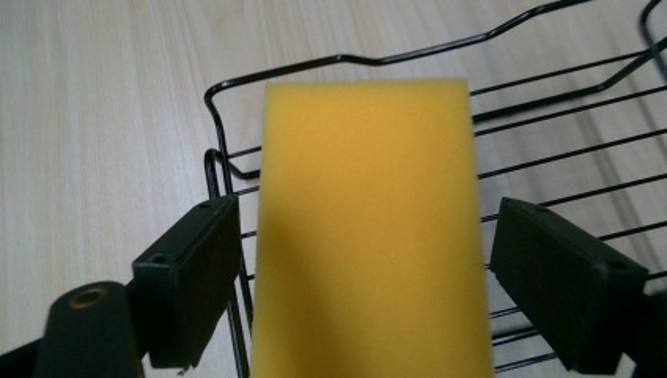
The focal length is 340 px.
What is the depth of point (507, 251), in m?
0.084
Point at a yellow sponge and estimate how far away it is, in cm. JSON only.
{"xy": [367, 229], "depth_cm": 10.5}
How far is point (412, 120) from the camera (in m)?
0.113
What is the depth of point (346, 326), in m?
0.099
